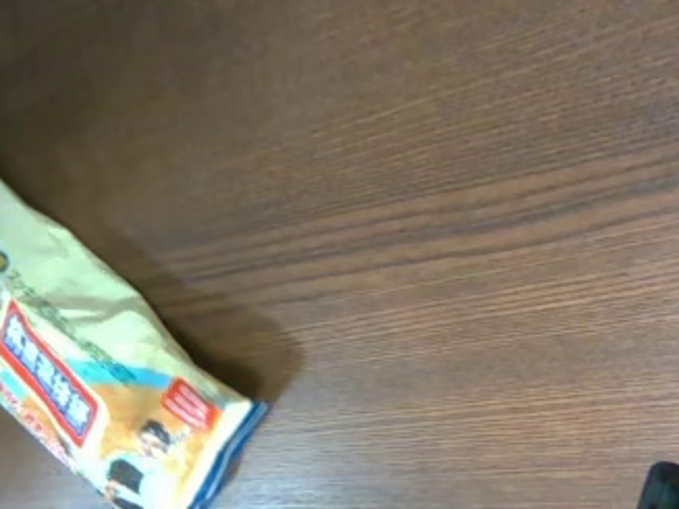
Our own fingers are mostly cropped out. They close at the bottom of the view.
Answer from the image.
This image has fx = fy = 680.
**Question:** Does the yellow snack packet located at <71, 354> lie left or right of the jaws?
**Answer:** left

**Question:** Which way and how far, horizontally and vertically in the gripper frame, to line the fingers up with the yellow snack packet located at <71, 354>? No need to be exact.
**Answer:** left: 134 millimeters, down: 140 millimeters

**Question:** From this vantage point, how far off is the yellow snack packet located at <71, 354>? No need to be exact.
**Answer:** 379 millimeters

